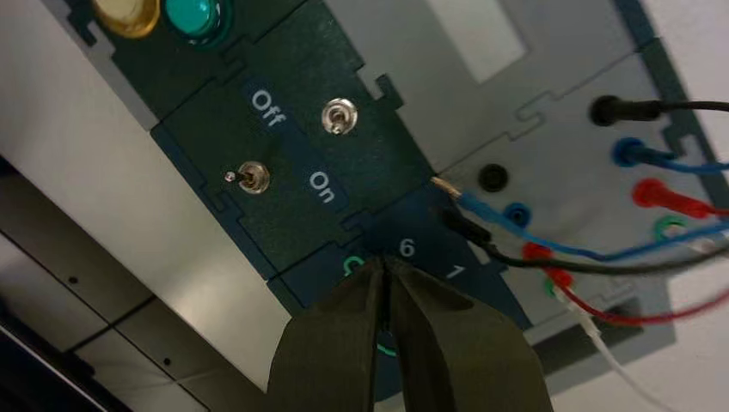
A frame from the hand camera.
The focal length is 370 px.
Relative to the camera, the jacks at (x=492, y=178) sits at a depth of 17.5 cm.
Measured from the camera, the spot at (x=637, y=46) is 15.6 cm away.
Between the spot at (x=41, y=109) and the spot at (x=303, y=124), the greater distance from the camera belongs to the spot at (x=41, y=109).
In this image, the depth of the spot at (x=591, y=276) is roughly 18.5 cm.
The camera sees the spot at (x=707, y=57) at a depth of 18.0 cm.
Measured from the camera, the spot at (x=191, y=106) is 18.0 cm away.
